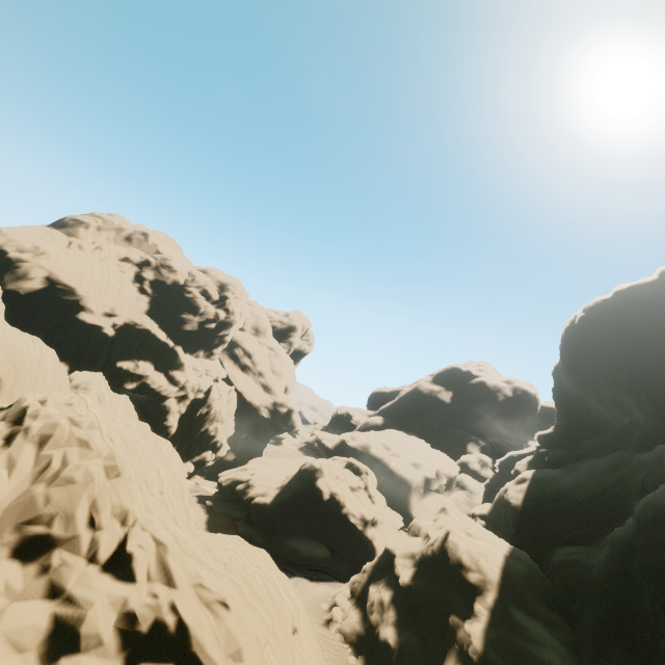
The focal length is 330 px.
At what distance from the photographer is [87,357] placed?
4734cm

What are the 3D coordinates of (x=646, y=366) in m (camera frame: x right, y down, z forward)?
(35.51, 3.81, 37.56)

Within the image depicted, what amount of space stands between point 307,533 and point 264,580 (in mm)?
32486

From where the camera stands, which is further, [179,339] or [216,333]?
[216,333]

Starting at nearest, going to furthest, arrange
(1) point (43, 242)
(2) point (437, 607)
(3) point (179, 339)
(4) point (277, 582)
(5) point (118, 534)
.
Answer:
(5) point (118, 534) < (4) point (277, 582) < (2) point (437, 607) < (1) point (43, 242) < (3) point (179, 339)

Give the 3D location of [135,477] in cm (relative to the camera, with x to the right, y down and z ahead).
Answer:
(-864, 636, 1459)

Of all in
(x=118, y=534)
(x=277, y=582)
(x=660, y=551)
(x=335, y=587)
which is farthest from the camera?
(x=335, y=587)

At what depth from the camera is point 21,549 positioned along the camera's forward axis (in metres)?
11.4

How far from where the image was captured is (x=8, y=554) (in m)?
11.2

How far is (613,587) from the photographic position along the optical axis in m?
24.0

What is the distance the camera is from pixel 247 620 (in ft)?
39.7

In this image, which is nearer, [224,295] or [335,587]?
[335,587]

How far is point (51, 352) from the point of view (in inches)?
1195

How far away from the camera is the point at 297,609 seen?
49.8 feet

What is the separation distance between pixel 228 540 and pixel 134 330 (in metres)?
45.5

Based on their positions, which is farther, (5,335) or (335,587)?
(335,587)

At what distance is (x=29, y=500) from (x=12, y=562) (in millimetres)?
1946

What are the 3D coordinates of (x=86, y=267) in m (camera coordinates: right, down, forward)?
(-36.10, -9.54, 48.84)

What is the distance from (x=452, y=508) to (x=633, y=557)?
59.7 feet

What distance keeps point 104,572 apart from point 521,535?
41.4 meters

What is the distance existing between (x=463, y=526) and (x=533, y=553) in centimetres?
961

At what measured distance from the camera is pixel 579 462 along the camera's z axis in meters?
43.5

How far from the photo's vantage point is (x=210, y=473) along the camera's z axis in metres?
68.1
